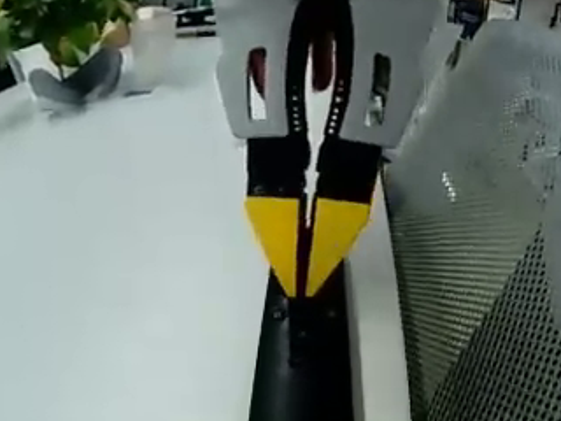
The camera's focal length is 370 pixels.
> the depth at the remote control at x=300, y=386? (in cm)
13.4
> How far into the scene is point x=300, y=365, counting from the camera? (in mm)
141
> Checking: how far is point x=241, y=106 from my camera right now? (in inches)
5.7
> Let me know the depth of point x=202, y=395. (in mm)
139
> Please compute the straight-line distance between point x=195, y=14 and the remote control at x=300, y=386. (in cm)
176.5
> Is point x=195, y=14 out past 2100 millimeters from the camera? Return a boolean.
false
